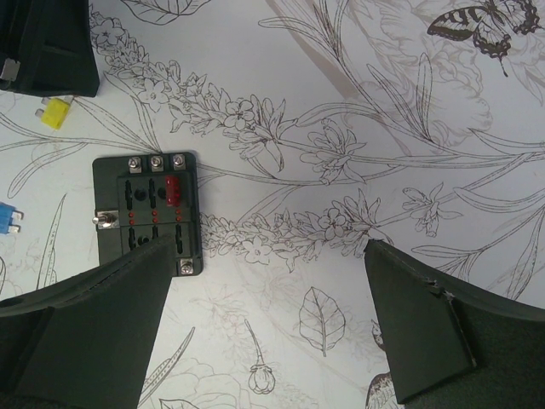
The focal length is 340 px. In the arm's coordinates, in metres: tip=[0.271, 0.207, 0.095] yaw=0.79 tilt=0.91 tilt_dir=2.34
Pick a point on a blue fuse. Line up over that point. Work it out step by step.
Blue fuse: at (10, 215)
Spot straight below the gripper: (263, 235)
Error right in the picture: about -0.177 m
Error up in the picture: about 0.015 m
Picture right, in the arm's axes = (cos(yaw), sin(yaw)) = (cos(0.79), sin(0.79)) = (0.704, 0.710)
Picture up, in the arm's axes = (-sin(yaw), cos(yaw)) = (-0.710, 0.704)
Move = error right * picture right + error up * picture up = -0.177 * (0.704, 0.710) + 0.015 * (-0.710, 0.704) = (-0.135, -0.115) m
New position = tip + move = (0.271, 0.207) + (-0.135, -0.115) = (0.136, 0.092) m
Distance to move = sqrt((-0.135)^2 + (-0.115)^2) = 0.177 m
Already lined up (within 0.02 m)? 0.177 >= 0.02, so no
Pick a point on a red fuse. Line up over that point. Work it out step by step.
Red fuse: at (173, 182)
Spot straight below the gripper: (263, 235)
Error right in the picture: about -0.056 m
Error up in the picture: about 0.035 m
Picture right, in the arm's axes = (cos(yaw), sin(yaw)) = (cos(0.79), sin(0.79)) = (0.704, 0.710)
Picture up, in the arm's axes = (-sin(yaw), cos(yaw)) = (-0.710, 0.704)
Move = error right * picture right + error up * picture up = -0.056 * (0.704, 0.710) + 0.035 * (-0.710, 0.704) = (-0.064, -0.015) m
New position = tip + move = (0.271, 0.207) + (-0.064, -0.015) = (0.207, 0.192) m
Distance to move = sqrt((-0.064)^2 + (-0.015)^2) = 0.066 m
Already lined up (within 0.02 m)? 0.066 >= 0.02, so no
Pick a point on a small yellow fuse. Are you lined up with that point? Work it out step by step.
Small yellow fuse: at (57, 106)
Spot straight below the gripper: (263, 235)
Error right in the picture: about -0.144 m
Error up in the picture: about 0.090 m
Picture right, in the arm's axes = (cos(yaw), sin(yaw)) = (cos(0.79), sin(0.79)) = (0.704, 0.710)
Picture up, in the arm's axes = (-sin(yaw), cos(yaw)) = (-0.710, 0.704)
Move = error right * picture right + error up * picture up = -0.144 * (0.704, 0.710) + 0.090 * (-0.710, 0.704) = (-0.165, -0.039) m
New position = tip + move = (0.271, 0.207) + (-0.165, -0.039) = (0.106, 0.168) m
Distance to move = sqrt((-0.165)^2 + (-0.039)^2) = 0.170 m
Lined up (within 0.02 m)? 0.170 >= 0.02, so no
